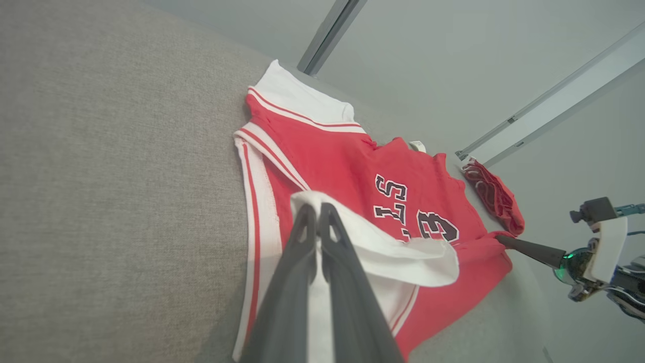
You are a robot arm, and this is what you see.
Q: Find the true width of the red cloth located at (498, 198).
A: About 53mm, judging by the image.
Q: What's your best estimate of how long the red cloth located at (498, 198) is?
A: That's around 174mm.
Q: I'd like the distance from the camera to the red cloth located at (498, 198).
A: 485mm from the camera.
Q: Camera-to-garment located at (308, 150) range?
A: About 238mm.
